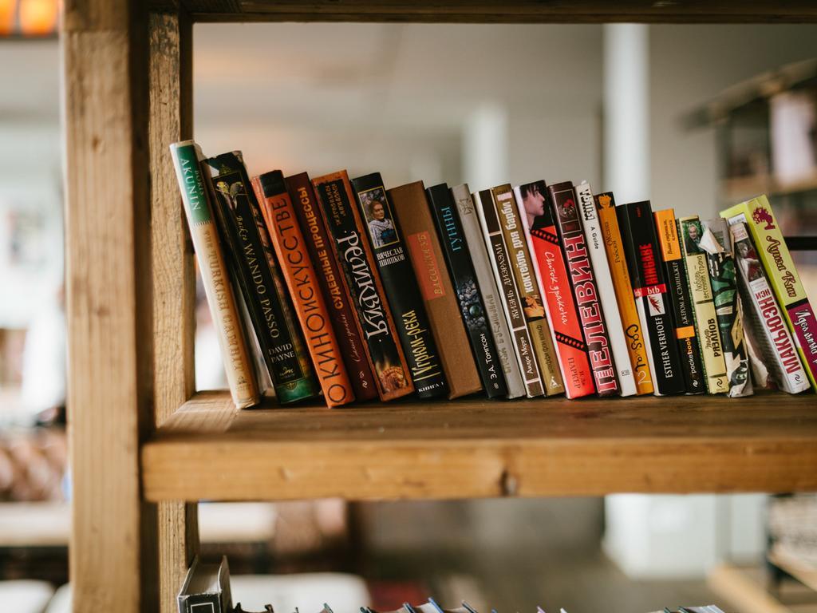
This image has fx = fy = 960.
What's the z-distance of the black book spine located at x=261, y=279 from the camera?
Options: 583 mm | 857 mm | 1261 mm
857 mm
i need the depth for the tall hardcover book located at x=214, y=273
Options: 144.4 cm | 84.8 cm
84.8 cm
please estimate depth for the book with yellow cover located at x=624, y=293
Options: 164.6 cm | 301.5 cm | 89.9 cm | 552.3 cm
89.9 cm
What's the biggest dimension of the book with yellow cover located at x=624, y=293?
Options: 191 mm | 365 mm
191 mm
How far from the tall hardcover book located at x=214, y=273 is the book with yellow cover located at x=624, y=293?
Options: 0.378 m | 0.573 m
0.378 m
